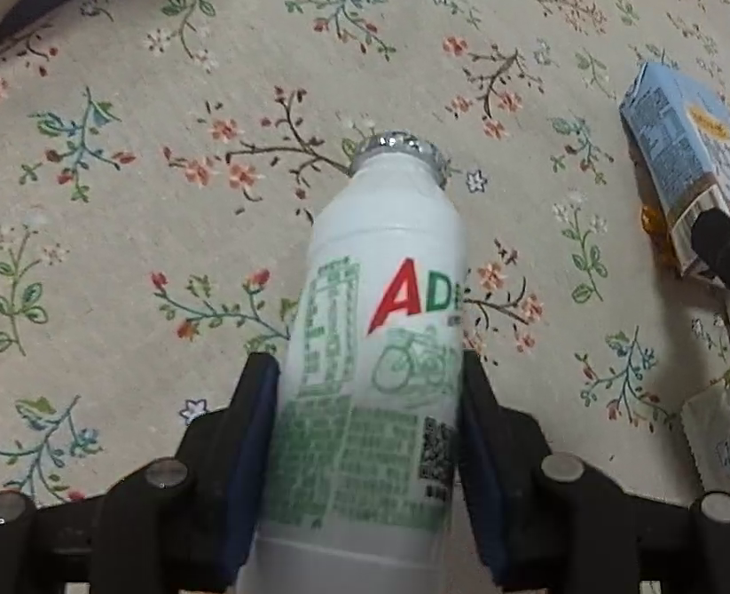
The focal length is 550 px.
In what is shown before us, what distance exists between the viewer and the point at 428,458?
0.095 meters

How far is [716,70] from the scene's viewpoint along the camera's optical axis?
0.307m

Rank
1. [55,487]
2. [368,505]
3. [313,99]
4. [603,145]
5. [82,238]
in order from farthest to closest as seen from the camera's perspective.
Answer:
[603,145], [313,99], [82,238], [55,487], [368,505]

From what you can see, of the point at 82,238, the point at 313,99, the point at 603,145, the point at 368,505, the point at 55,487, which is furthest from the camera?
the point at 603,145

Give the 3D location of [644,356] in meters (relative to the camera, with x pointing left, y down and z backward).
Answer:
(-0.117, 0.028, -0.208)

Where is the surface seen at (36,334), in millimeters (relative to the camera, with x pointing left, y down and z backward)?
(104, 15, -152)

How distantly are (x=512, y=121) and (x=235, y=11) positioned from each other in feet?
0.423

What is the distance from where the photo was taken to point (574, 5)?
277 mm

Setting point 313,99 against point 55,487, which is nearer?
point 55,487

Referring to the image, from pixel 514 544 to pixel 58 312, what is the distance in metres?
0.149

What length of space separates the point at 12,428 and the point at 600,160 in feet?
0.858

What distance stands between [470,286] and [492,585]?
10.9 cm

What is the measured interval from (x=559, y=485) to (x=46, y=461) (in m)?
0.144

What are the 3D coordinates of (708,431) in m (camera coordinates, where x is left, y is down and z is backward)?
(-0.147, 0.062, -0.197)

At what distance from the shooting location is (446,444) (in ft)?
0.324

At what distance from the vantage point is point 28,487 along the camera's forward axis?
13.8 centimetres

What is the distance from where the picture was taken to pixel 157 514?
0.230 feet

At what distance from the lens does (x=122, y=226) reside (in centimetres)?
16.9

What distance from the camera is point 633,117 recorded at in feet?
0.802

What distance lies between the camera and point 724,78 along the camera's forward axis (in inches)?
12.10

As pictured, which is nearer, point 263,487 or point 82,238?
point 263,487

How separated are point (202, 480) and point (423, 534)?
0.126 ft

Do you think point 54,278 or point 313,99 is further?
point 313,99
